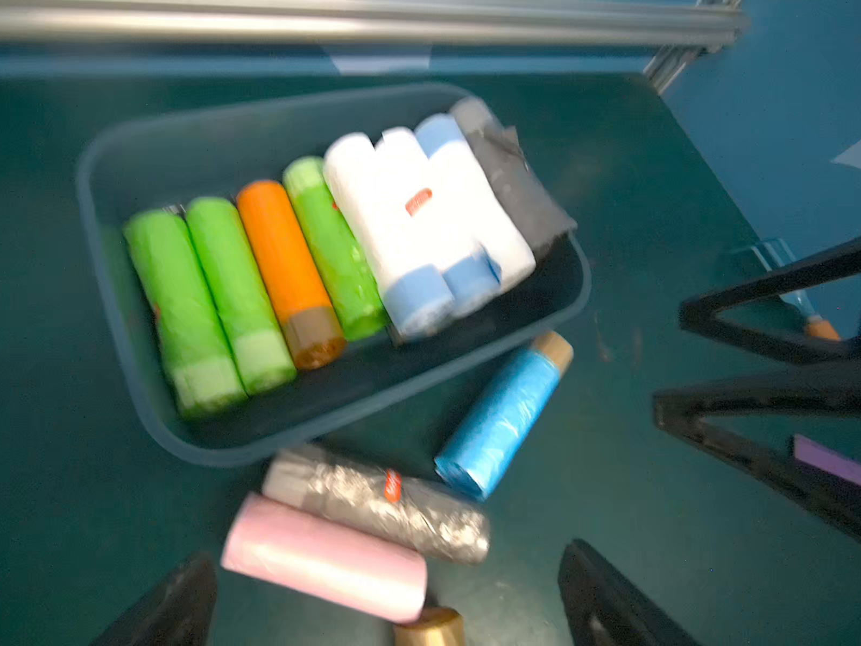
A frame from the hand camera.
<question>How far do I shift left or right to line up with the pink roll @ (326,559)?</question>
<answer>left 34 millimeters</answer>
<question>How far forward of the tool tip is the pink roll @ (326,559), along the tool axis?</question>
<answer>around 82 millimeters</answer>
